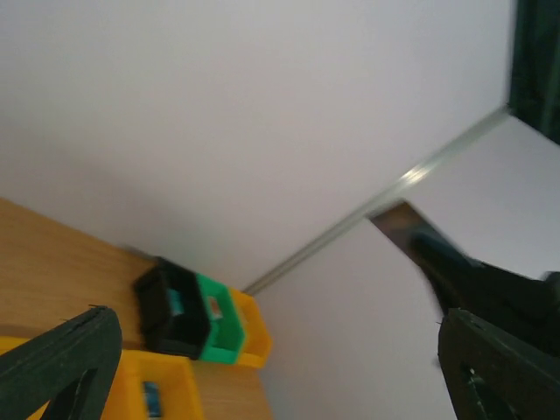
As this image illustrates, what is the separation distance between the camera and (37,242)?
54.9 cm

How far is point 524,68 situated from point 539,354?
369.4cm

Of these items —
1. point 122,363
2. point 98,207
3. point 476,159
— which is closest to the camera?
point 122,363

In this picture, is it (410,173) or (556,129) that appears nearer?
(410,173)

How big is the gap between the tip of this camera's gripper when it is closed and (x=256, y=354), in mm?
831

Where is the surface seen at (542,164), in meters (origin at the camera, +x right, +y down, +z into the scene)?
(0.640, -0.105, 0.820)

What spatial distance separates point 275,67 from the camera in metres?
0.579

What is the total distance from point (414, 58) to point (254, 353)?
766mm

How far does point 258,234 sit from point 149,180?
33.2 cm

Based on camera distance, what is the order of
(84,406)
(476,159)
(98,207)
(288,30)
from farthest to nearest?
(476,159), (98,207), (288,30), (84,406)

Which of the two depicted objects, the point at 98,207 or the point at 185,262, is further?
the point at 185,262

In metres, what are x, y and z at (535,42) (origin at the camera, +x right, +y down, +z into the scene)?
(2.065, -1.322, 2.722)

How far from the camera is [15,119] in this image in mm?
479

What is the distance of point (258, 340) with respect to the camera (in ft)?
2.864

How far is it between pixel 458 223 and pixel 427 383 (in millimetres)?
382

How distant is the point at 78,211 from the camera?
622 mm

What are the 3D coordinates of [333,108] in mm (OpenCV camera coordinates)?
(115, -200, 693)

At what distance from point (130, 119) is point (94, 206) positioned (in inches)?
7.62

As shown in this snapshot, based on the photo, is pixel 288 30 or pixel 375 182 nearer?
pixel 288 30

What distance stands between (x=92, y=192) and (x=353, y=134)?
0.541 metres

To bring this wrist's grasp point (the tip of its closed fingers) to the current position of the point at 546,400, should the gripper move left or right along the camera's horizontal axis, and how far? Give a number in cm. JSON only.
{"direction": "right", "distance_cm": 4.5}

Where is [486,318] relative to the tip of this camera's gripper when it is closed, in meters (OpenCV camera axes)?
(0.113, 0.027, 0.090)

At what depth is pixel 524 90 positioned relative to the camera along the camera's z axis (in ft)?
9.833

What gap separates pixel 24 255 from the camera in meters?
0.513

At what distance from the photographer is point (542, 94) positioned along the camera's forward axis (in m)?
2.822

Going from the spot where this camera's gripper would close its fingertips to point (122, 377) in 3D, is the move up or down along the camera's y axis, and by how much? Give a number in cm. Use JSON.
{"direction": "down", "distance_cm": 18.5}

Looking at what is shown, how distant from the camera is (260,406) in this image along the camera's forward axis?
31.10 inches
